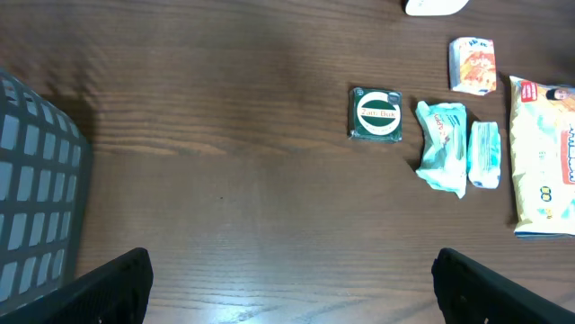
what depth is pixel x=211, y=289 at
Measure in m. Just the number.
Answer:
0.339
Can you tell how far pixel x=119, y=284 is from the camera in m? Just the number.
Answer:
0.079
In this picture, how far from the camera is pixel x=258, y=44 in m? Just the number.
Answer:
0.394
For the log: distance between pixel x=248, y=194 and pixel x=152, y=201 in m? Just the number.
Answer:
0.115
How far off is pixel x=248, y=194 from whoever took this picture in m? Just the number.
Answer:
0.361
